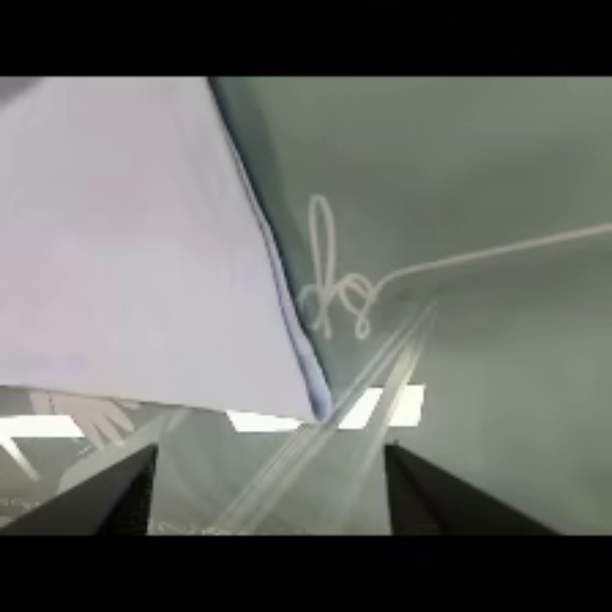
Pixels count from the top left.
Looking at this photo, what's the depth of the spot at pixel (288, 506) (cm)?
Looks like 28.9 cm.
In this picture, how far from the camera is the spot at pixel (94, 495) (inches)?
The spot at pixel (94, 495) sits about 6.0 in away.
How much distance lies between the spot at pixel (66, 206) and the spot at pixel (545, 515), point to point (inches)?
approx 8.2 in
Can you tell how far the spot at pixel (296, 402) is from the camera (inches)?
It's 9.5 in away.
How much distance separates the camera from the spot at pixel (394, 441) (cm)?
Depth: 22.9 cm.
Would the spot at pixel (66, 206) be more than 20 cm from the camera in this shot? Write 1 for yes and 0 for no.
1
